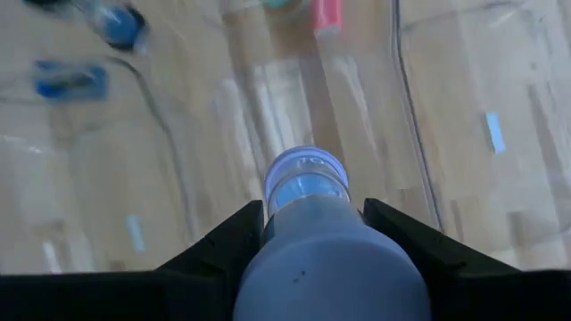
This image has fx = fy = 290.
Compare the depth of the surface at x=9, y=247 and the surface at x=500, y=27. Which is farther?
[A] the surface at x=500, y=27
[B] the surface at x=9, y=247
B
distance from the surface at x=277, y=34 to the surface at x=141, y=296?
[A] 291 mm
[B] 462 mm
A
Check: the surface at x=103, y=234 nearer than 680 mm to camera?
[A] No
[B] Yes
B
